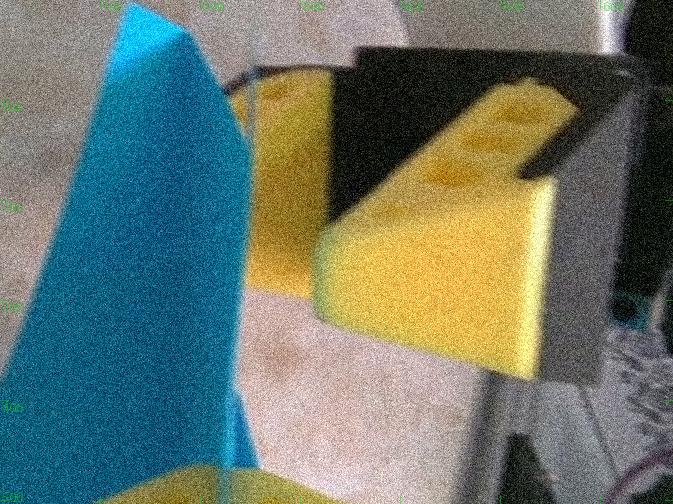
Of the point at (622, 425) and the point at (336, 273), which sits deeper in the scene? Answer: the point at (622, 425)
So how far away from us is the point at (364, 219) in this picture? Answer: ~11.5 centimeters
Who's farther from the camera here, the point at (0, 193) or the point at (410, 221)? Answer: the point at (0, 193)
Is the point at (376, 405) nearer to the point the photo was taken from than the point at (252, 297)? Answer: no
